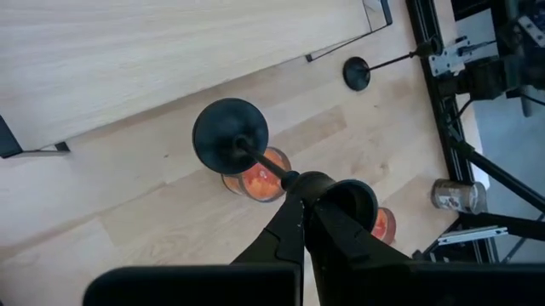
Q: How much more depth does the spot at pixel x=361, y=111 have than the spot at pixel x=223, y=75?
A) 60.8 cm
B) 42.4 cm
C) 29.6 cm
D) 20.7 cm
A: C
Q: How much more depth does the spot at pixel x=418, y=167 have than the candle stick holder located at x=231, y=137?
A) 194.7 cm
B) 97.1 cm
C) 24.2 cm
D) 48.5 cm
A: D
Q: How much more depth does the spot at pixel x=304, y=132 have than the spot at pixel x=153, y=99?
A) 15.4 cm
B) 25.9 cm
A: B
